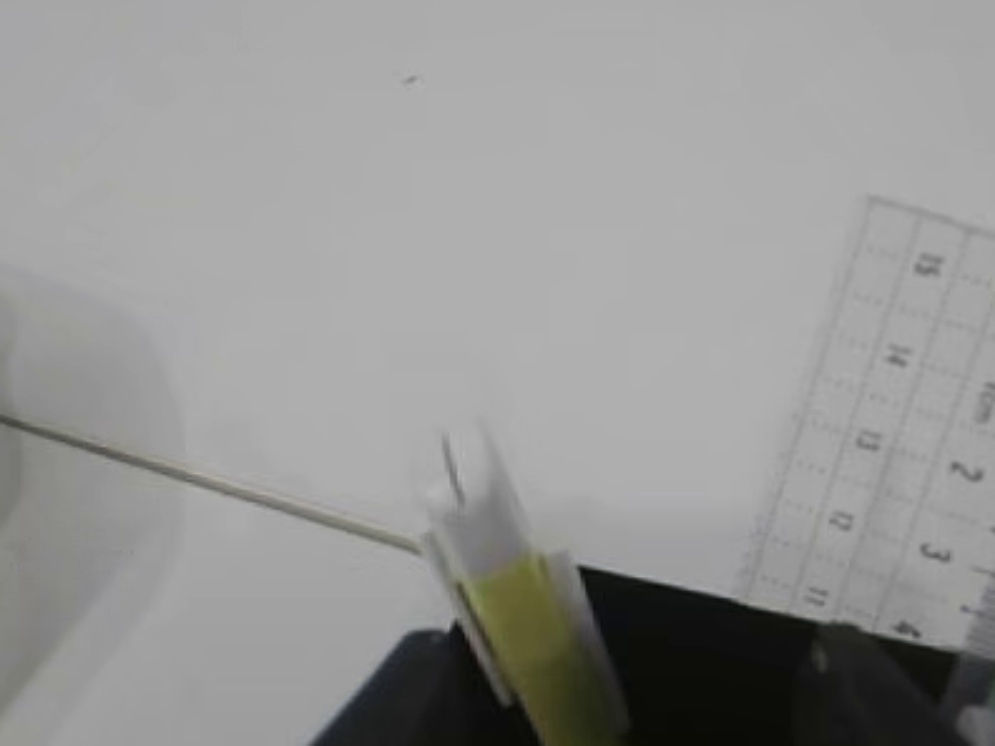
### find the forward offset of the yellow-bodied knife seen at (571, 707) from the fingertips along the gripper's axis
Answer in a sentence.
Ignoring sideways offset, the yellow-bodied knife seen at (571, 707) is ahead of the fingertips along the gripper's pointing direction by 0.014 meters.

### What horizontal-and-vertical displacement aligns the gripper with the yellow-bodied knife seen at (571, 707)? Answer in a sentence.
To aim the arm at the yellow-bodied knife seen at (571, 707), jog it 0.005 meters to the left and 0.016 meters down.

